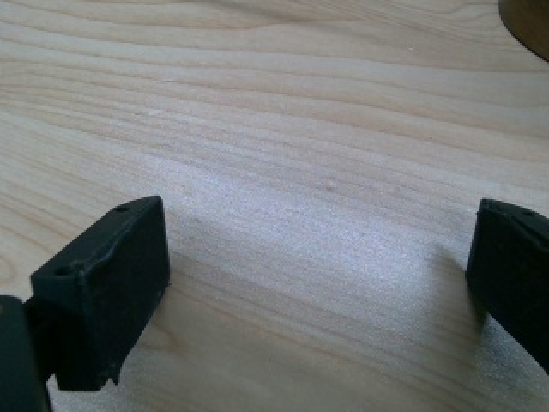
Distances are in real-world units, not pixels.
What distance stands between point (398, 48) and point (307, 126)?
0.051 metres

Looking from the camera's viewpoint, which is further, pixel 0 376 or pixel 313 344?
pixel 313 344

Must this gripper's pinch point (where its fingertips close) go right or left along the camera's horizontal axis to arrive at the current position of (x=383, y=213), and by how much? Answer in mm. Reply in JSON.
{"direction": "right", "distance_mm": 19}

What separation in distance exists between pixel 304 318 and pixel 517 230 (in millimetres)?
52

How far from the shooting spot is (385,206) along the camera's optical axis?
0.109 meters

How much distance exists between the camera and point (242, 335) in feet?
0.307

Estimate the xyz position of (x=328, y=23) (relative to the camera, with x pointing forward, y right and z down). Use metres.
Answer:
(0.146, 0.021, -0.072)

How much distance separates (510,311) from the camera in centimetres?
7.5

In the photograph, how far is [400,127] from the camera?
12.2 centimetres

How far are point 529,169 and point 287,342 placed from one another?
9.2 centimetres

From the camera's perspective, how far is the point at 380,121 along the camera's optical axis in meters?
0.123

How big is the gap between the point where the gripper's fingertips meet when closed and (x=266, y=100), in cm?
5.0

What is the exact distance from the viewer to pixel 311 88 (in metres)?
0.130

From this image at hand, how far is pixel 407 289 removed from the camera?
0.098 m

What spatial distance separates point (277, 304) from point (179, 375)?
0.095 feet

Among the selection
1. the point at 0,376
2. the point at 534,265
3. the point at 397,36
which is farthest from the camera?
the point at 397,36

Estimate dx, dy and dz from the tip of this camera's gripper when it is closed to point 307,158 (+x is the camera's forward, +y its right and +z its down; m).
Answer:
(0.005, -0.002, -0.023)

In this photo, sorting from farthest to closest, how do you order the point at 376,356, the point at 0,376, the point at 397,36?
1. the point at 397,36
2. the point at 376,356
3. the point at 0,376

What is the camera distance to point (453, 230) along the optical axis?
0.344 feet

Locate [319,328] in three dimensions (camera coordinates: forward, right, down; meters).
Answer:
(0.094, 0.012, 0.031)

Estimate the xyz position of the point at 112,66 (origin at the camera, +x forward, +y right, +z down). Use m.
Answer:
(0.137, -0.059, -0.051)

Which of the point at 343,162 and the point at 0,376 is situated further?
the point at 343,162

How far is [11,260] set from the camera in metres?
0.104

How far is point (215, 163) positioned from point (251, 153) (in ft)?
0.038

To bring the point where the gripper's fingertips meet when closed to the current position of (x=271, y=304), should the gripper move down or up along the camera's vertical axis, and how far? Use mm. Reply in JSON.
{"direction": "down", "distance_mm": 17}

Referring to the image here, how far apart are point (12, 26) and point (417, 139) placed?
159 mm

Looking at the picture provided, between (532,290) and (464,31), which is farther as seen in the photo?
(464,31)
